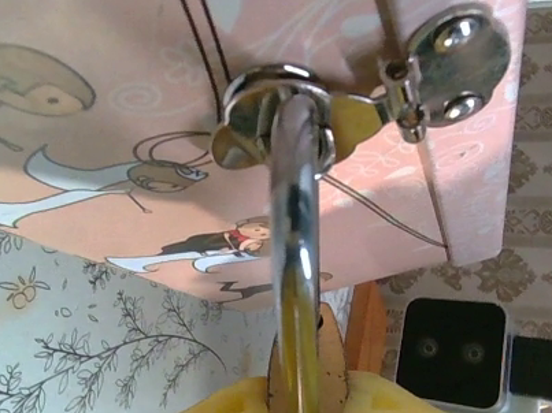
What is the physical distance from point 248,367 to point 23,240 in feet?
0.615

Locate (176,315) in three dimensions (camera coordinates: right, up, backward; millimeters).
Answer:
(-46, -50, -247)

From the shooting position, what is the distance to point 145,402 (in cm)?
22.5

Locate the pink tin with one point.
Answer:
(66,8)

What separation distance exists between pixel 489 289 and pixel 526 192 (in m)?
0.135

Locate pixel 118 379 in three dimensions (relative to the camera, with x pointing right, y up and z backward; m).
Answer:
(-0.061, -0.067, -0.209)

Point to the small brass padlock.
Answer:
(297, 282)

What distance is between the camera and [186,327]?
10.07 inches

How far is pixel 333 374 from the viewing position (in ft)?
0.278

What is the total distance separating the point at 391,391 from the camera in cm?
8.3

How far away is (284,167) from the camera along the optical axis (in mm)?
66

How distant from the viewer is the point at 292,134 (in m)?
0.067

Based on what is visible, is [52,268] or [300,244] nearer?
[300,244]

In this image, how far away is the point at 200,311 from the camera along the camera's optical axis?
266 mm

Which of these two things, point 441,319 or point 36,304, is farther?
point 441,319

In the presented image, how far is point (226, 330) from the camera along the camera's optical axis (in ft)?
0.967

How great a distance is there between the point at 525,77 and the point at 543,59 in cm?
3.3

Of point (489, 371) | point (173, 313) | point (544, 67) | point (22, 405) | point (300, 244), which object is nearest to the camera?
point (300, 244)
